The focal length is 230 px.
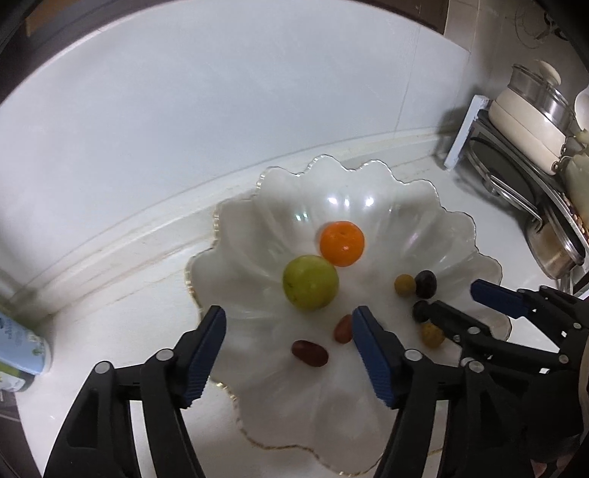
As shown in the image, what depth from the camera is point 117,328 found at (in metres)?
0.188

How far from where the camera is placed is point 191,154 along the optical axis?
0.194 meters

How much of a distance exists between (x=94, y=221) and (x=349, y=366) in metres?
0.285

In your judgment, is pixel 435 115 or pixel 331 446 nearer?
pixel 331 446

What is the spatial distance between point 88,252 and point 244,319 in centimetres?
19.8

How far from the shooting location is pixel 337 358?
0.182m

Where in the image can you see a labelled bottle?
[15,344]

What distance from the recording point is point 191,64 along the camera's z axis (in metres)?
0.130

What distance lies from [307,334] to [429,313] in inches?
4.15

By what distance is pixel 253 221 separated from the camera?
0.214m

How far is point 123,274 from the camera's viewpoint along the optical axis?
0.223m

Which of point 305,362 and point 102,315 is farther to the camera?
point 102,315

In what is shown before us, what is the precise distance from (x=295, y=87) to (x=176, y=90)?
11.2 centimetres

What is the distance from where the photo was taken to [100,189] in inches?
6.19

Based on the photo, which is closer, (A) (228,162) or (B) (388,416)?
(B) (388,416)

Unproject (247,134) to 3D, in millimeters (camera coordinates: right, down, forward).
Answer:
(-46, -104, 212)

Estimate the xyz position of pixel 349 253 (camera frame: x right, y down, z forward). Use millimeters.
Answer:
(52, 13, 218)

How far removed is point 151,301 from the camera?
211 millimetres
